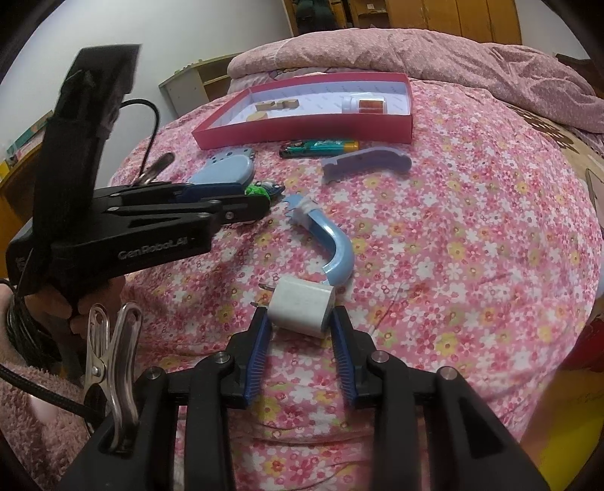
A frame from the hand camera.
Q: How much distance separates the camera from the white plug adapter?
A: 4.2 inches
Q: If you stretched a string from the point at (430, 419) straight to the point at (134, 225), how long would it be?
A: 5.6 inches
